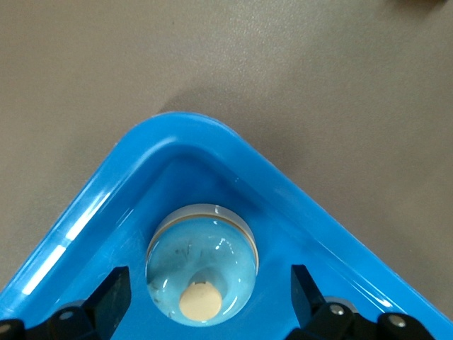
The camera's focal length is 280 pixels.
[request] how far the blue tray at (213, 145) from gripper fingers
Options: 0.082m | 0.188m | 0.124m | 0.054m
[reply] 0.082m
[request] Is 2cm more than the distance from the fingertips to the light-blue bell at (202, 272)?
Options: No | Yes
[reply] No
